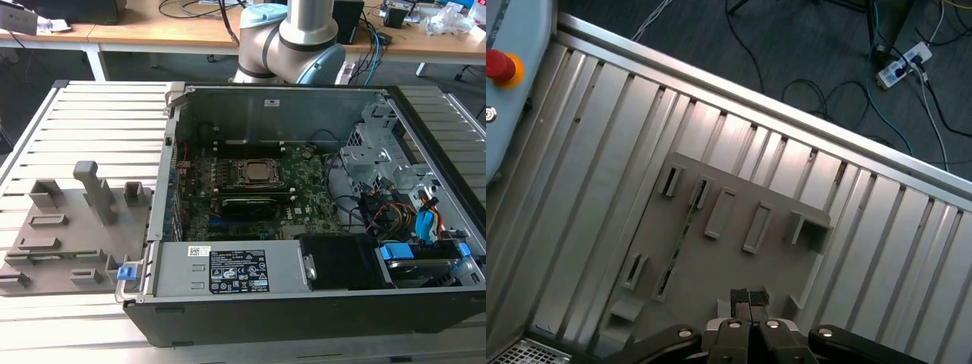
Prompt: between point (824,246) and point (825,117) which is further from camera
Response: point (825,117)

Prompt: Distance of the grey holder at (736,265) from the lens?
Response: 35.2 centimeters

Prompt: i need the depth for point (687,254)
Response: 35.1 centimeters

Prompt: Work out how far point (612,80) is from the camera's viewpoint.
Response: 36.0 centimeters

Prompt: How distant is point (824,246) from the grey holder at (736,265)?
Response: 10.1 centimeters

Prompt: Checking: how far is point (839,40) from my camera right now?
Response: 123.1 centimeters

